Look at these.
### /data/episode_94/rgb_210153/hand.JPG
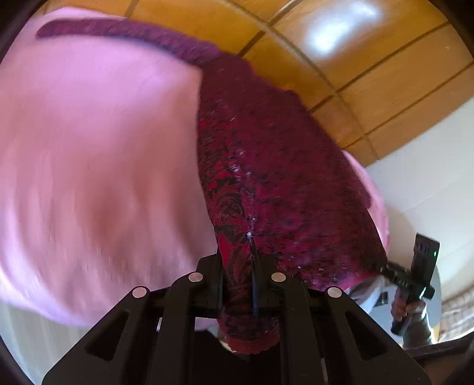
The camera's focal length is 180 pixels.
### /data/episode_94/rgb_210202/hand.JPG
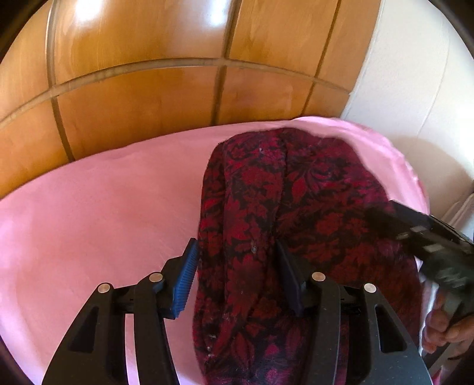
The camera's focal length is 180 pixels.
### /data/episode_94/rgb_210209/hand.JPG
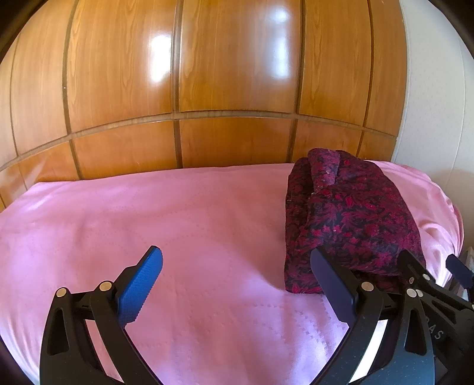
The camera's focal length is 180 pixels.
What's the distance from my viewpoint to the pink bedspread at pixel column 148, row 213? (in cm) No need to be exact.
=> 30 centimeters
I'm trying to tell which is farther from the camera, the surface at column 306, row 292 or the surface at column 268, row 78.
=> the surface at column 268, row 78
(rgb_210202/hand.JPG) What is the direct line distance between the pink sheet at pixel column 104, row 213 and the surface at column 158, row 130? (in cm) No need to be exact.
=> 29 centimeters
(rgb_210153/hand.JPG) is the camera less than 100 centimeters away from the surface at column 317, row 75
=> yep
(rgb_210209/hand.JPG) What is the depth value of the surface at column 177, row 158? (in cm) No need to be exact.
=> 55 centimeters
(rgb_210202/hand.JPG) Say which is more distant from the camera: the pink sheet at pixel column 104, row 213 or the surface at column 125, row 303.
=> the pink sheet at pixel column 104, row 213
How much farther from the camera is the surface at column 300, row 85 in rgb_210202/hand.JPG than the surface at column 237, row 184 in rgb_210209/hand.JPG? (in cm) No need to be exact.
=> 14 centimeters
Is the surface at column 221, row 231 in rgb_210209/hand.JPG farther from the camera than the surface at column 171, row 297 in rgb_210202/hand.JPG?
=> yep
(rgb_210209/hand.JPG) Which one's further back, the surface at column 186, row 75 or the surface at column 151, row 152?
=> the surface at column 151, row 152
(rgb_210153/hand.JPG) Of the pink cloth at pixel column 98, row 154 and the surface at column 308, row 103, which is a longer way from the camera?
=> the surface at column 308, row 103
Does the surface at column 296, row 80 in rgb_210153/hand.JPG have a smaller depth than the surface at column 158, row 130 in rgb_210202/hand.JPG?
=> nope
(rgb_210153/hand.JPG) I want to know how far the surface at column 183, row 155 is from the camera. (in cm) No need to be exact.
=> 16 centimeters
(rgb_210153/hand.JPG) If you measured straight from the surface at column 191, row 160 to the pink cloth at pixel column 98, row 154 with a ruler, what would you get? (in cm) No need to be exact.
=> 8 centimeters
